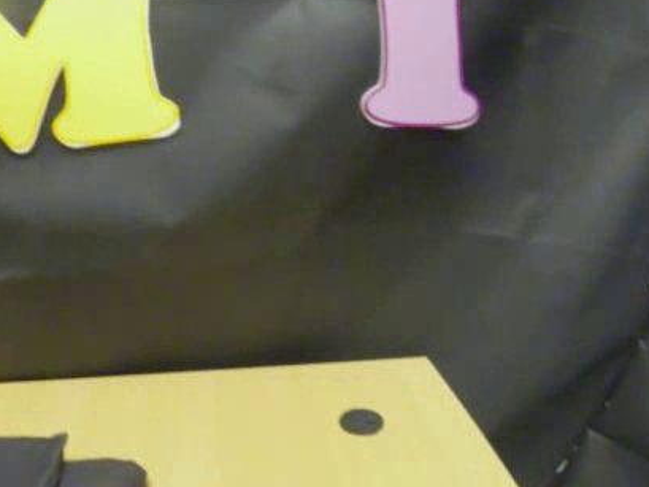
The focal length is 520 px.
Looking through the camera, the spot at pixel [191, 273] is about 519 mm away.
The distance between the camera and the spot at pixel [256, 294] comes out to 542 mm.
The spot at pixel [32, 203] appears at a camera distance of 464 mm.
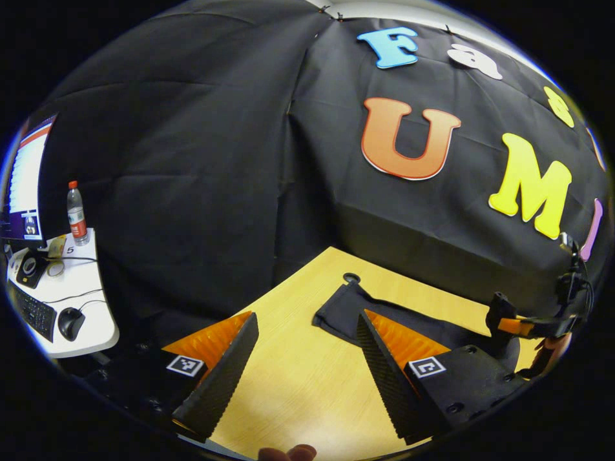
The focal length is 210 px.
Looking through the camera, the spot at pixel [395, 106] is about 499 mm away.
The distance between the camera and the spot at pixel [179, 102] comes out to 415 mm.
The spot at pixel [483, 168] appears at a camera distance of 411 mm.
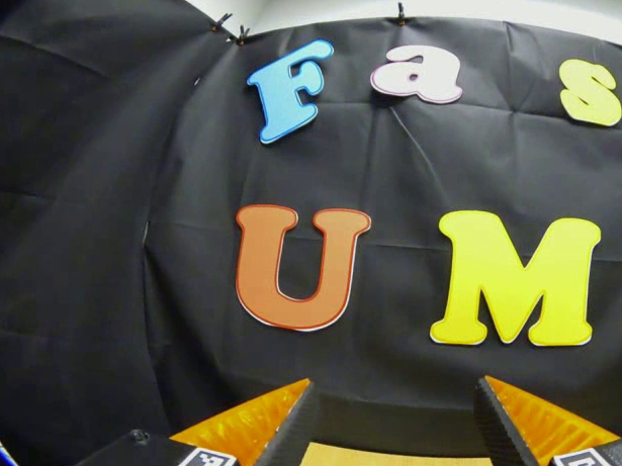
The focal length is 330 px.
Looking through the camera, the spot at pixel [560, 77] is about 509 mm away.
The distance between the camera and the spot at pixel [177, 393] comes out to 726 mm.
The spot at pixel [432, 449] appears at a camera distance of 511 mm.
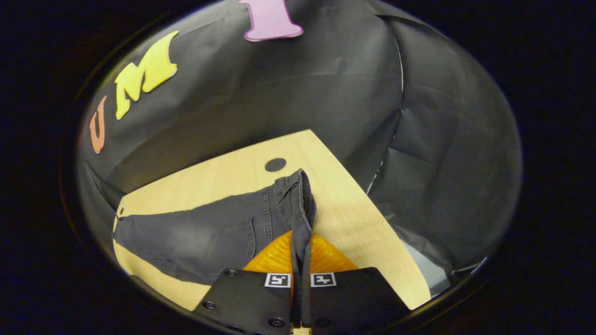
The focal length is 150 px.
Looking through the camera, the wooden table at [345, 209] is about 227 mm away.
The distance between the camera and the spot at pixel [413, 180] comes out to 497 mm.
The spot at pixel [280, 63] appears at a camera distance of 302 mm.
